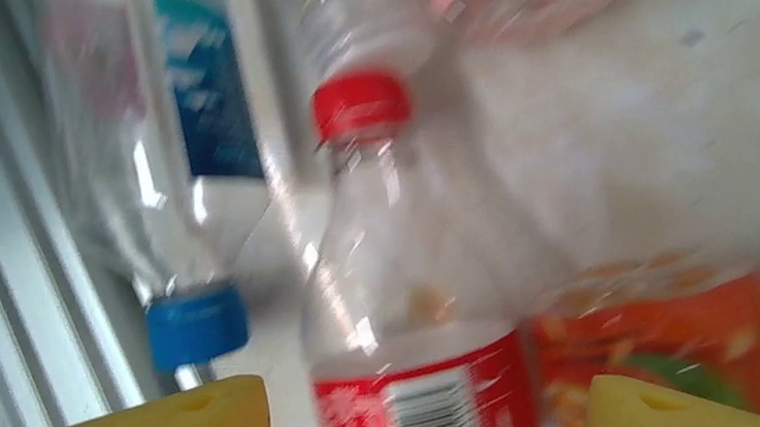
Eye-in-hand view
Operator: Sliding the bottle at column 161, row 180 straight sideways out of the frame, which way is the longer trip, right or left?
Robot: Right
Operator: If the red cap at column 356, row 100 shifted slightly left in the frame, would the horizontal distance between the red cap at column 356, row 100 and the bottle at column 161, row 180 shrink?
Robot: Yes
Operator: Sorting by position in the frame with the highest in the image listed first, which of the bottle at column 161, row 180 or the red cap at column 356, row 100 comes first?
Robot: The red cap
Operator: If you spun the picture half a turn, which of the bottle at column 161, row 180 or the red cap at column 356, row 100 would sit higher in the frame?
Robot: The bottle
